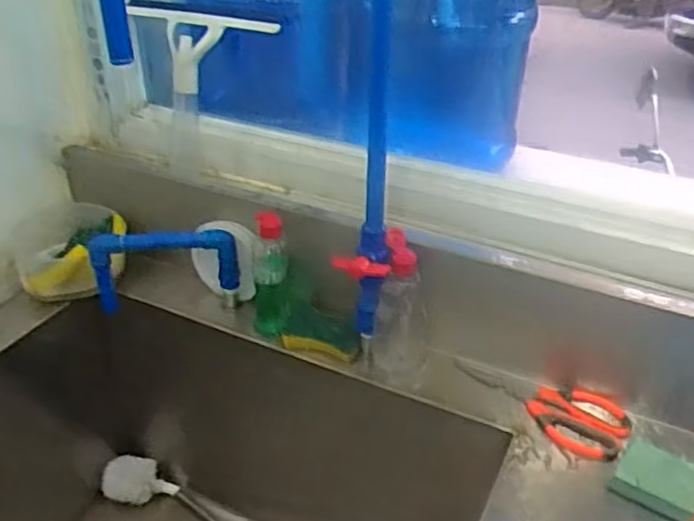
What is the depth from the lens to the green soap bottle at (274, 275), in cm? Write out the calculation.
Edge pixels: (271, 211), (270, 338)
Real size across the view ≈ 16.0 cm
Size in the image = √((271 − 270)² + (338 − 211)²) = 127 px
Focal length ≈ 680 px
Depth = focal length × real size ÷ size in the image = 680 × 16.0 ÷ 127 = 85.7 cm
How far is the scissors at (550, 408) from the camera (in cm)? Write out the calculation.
Edge pixels: (454, 364), (632, 430)
Real size across the view ≈ 21.8 cm
Size in the image = √((632 − 454)² + (430 − 364)²) = 190 px
Depth = focal length × real size ÷ size in the image = 680 × 21.8 ÷ 190 = 78.0 cm
